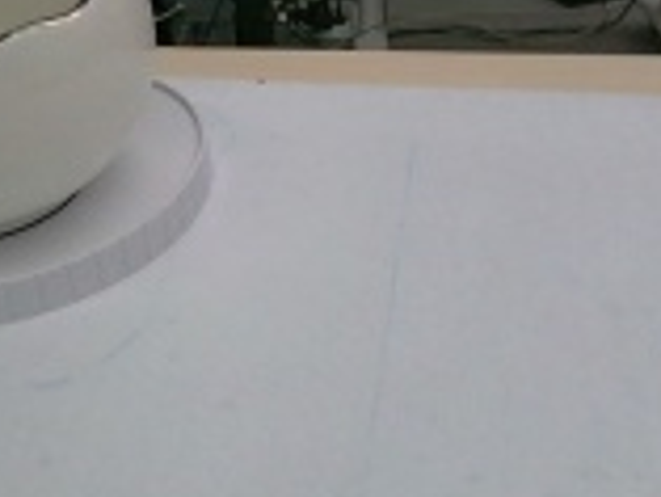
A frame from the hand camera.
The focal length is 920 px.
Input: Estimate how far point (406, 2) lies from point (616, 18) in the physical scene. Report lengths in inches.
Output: 18.3 in.
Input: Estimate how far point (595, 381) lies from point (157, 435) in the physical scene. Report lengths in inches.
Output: 4.5 in.
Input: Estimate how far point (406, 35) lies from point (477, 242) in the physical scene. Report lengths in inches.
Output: 72.1 in.
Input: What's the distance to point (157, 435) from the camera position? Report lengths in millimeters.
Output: 240 mm.
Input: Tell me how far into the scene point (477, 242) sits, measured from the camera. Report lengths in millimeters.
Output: 308 mm.
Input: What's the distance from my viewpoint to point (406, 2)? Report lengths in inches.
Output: 88.0 in.
